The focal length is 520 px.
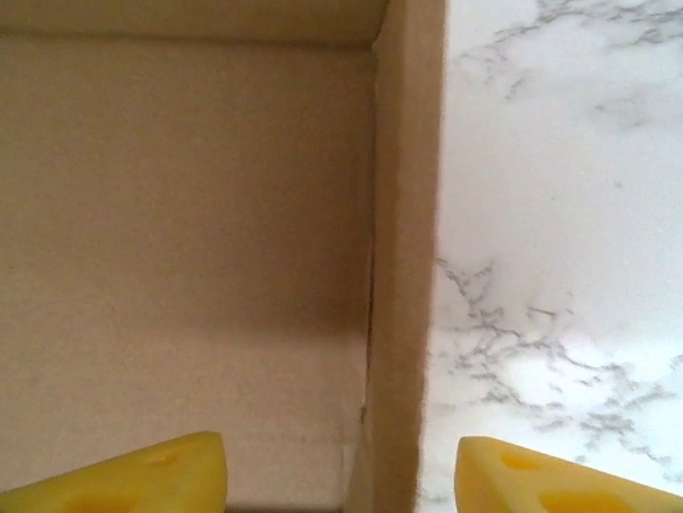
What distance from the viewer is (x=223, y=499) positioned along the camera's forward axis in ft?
0.303

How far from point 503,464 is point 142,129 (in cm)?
12.5

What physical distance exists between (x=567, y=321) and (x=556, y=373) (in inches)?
0.59

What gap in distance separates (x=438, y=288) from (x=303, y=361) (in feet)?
0.142

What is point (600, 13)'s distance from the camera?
14.7 centimetres

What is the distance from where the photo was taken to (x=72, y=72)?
14.5 centimetres

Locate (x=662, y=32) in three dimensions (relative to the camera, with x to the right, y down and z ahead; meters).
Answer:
(0.091, -0.064, 0.148)

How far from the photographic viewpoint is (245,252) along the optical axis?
0.146 metres

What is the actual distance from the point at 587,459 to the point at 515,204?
0.248ft

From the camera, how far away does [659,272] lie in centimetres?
14.8

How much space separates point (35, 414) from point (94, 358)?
0.023m

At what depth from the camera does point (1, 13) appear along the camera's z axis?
0.450ft

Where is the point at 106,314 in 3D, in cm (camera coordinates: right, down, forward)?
(-6.6, 1.6, 14.6)

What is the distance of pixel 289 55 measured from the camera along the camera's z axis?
0.146 m

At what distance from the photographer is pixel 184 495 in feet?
0.235

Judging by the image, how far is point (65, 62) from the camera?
0.476ft

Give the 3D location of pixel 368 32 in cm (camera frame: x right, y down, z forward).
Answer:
(0.7, -5.9, 13.8)
